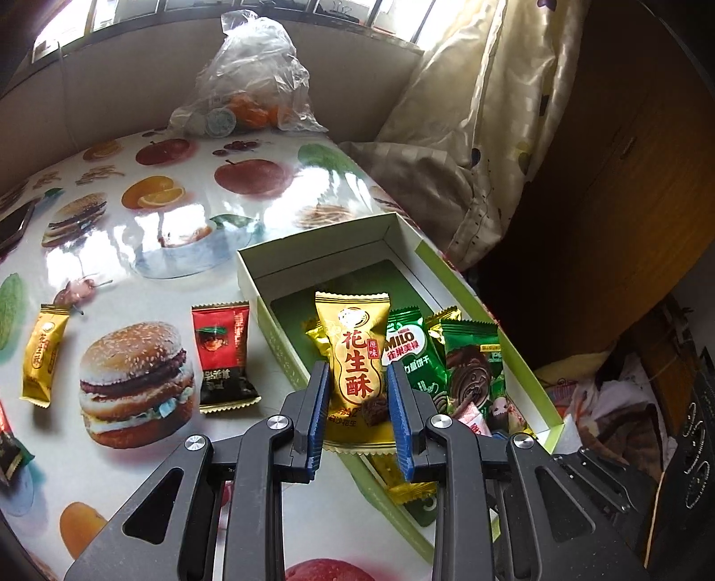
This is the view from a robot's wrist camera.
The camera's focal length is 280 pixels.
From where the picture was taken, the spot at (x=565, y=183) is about 571 millimeters away.
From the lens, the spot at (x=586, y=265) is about 597 millimeters away.
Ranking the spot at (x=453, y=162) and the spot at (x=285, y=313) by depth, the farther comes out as the spot at (x=453, y=162).
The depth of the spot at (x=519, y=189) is 495 millimeters.
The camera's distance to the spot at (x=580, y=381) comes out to 634 millimeters.
